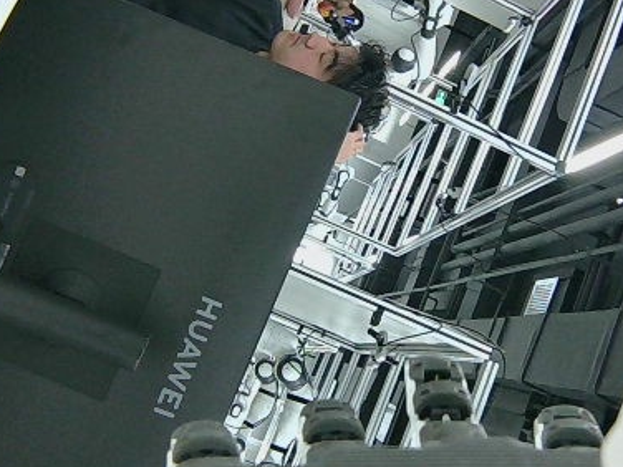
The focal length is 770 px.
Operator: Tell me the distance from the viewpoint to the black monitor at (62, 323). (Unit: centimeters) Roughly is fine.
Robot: The black monitor at (62, 323) sits about 59 cm away.
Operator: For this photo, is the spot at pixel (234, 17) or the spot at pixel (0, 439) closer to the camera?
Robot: Going with the spot at pixel (0, 439).
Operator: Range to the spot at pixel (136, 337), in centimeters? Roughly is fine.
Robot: Its depth is about 60 cm.
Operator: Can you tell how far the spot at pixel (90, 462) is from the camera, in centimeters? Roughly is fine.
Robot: Approximately 67 cm.
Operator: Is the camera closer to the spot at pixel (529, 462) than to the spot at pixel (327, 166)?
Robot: Yes
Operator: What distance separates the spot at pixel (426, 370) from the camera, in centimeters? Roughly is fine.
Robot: About 21 cm from the camera.
